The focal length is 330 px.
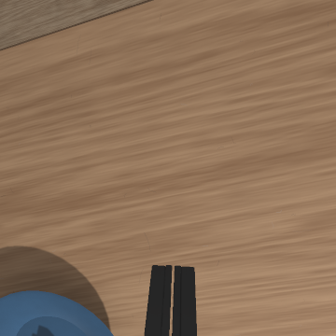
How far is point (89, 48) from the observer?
232mm

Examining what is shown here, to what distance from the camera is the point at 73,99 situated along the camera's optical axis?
0.24 meters

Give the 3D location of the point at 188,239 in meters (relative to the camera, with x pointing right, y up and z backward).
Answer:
(0.015, -0.053, -0.244)

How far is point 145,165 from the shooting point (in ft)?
0.79

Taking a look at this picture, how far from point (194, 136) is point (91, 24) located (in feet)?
0.35

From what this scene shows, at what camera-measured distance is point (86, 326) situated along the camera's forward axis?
26.2cm

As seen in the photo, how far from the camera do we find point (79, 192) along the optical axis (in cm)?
25.4

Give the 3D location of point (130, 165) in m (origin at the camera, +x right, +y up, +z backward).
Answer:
(-0.028, 0.002, -0.242)

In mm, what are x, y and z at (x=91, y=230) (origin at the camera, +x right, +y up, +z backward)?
(-61, -49, -258)

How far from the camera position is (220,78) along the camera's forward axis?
0.720ft

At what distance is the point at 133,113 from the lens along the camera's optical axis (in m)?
0.23

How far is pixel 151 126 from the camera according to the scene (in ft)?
0.77

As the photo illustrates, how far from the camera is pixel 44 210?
0.861 ft

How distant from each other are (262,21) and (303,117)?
6.7 centimetres

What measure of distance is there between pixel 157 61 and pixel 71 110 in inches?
2.90

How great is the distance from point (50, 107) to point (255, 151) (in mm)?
154
